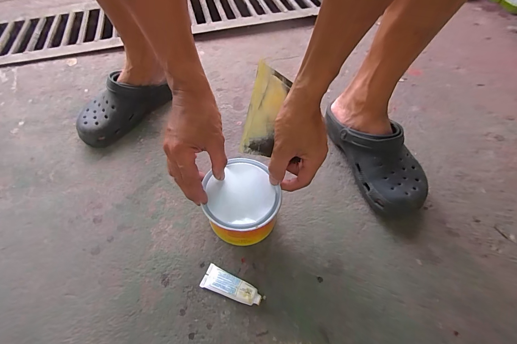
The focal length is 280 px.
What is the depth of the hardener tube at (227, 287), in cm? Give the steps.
Endpoints: (205, 274), (260, 302)
Physical size: about 9.7 cm
Size in pixels = sqrt((260 - 205)^2 + (302 - 274)^2) = 62 px
Distance = focal length * physical size / size in pixels = 280 * 9.7 / 62 = 43.8 cm
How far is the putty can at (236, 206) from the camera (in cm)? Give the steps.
Endpoints: (241, 157), (241, 246)
Physical size: about 14.7 cm
Size in pixels = 246 - 157 = 89 px
Distance = focal length * physical size / size in pixels = 280 * 14.7 / 89 = 46.2 cm
